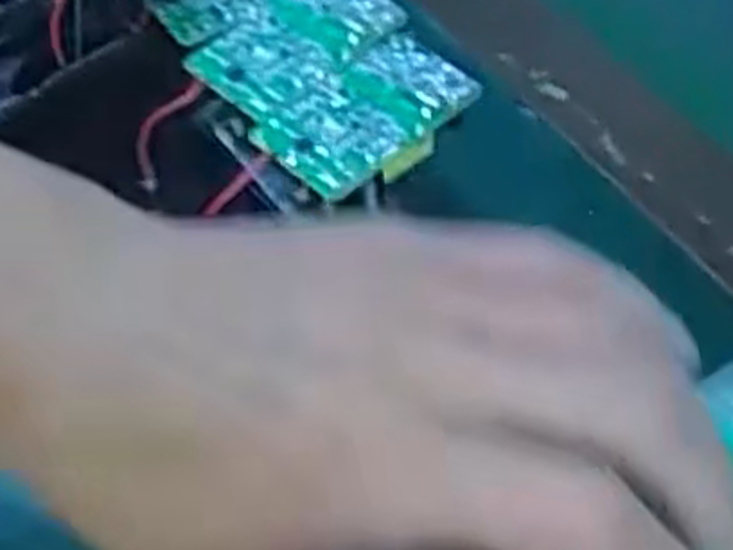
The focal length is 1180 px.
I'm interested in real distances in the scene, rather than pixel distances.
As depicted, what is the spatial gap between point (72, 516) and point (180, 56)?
0.591 ft

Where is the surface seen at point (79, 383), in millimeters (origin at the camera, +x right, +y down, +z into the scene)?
(-55, 21, 241)

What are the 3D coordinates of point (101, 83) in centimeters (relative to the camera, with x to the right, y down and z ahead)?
(-7.8, -5.8, 37.6)

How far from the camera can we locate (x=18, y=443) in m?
0.247

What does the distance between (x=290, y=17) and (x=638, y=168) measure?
0.153m

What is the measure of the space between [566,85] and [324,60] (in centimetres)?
14.4

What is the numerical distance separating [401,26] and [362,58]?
0.064 feet

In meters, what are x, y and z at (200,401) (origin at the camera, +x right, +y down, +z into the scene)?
(-0.031, 0.024, 0.233)

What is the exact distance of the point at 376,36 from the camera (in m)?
0.385

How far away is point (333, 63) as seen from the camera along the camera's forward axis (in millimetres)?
377

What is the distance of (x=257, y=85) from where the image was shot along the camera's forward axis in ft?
1.231

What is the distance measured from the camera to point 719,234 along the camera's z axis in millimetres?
431

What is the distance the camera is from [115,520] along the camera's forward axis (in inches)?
9.64

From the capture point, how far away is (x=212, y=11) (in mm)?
402

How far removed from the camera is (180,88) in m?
0.374

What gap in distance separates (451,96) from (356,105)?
29mm

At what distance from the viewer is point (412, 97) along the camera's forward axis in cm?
36.1
